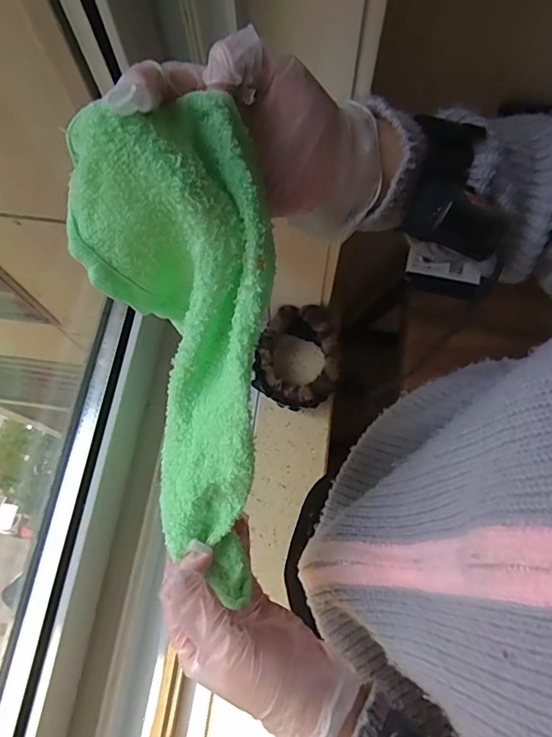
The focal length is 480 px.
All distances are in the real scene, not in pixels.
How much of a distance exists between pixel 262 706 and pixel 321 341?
0.565 metres

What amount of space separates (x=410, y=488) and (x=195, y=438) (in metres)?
0.152

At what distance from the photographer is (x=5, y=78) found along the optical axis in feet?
2.306

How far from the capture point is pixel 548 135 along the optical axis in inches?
12.45

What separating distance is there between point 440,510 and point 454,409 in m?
0.121

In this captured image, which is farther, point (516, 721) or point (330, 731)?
point (330, 731)

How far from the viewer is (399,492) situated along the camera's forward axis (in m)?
0.337

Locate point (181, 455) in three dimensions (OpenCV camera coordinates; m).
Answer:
(-0.057, 0.052, 0.288)

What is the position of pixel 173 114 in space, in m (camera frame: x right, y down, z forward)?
(-0.047, -0.116, 0.215)

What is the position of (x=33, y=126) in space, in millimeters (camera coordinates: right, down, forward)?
(-395, -394, 765)

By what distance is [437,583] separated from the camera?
29.8cm

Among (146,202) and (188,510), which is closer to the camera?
(146,202)

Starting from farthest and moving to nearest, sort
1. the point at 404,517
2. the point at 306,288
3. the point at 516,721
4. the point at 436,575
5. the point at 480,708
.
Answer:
the point at 306,288 → the point at 404,517 → the point at 436,575 → the point at 480,708 → the point at 516,721

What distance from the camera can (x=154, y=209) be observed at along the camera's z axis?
214 mm

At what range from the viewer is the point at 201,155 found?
0.219 metres

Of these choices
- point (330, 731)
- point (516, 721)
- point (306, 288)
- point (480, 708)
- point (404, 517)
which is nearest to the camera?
point (516, 721)

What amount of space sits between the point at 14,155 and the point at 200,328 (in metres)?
0.794

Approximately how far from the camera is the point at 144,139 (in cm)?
19.2

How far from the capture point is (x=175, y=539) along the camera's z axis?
299 millimetres

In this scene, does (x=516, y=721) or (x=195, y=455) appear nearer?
(x=516, y=721)

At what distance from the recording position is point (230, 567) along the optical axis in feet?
1.002

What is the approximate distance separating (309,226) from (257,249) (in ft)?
0.267

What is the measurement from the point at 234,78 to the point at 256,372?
1.943 feet
